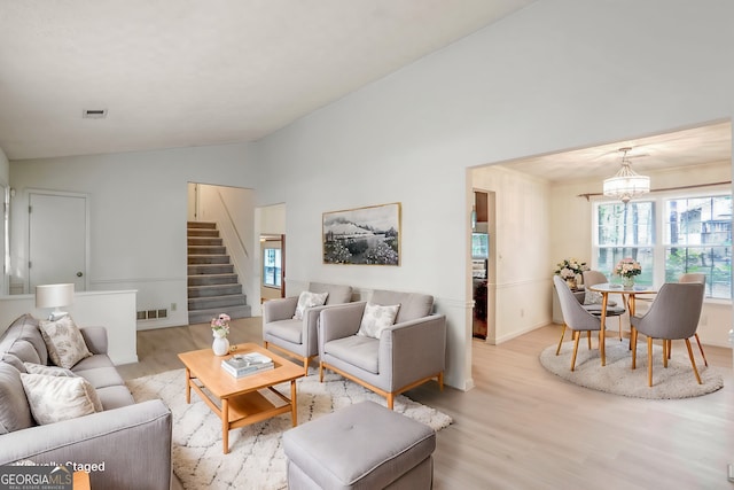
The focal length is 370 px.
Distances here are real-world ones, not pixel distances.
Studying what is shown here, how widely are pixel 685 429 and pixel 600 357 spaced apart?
1.60 metres

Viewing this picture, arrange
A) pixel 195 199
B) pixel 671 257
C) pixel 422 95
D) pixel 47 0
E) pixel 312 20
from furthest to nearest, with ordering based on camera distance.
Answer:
1. pixel 195 199
2. pixel 671 257
3. pixel 422 95
4. pixel 312 20
5. pixel 47 0

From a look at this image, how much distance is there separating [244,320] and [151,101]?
3.99 metres

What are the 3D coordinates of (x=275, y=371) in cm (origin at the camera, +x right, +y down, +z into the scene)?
(-69, 95, 277)

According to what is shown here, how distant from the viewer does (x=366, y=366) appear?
3084 mm

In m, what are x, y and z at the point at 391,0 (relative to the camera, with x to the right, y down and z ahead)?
(0.18, -1.82, 2.74)

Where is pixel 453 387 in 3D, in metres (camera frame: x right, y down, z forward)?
(0.83, 1.37, 3.53)

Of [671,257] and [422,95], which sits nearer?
[422,95]

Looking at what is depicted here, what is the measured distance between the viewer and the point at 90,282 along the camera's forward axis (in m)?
5.29

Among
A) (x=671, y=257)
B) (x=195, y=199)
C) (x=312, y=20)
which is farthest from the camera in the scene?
(x=195, y=199)

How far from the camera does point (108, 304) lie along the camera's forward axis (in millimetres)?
4219

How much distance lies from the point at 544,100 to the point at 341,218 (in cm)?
271

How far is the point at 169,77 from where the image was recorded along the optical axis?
3211 millimetres

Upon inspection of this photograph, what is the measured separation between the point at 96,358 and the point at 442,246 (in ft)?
10.5

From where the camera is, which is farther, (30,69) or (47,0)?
(30,69)

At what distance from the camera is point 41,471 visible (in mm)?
1290

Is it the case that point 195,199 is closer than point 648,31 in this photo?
No

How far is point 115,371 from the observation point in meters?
2.83

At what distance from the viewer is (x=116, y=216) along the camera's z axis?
18.1ft

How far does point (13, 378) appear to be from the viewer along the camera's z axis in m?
1.64

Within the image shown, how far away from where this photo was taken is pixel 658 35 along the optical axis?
236cm

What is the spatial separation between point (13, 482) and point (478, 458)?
2.28m

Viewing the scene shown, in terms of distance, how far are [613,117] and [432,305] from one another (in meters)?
2.11
